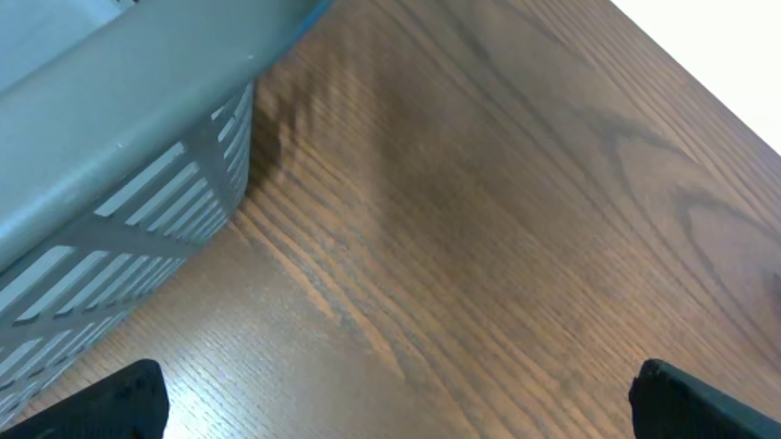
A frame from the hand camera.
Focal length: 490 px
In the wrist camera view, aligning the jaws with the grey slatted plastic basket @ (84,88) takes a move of 2.0 inches to the left and 2.2 inches up.
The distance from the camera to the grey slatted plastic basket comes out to 3.2 inches.
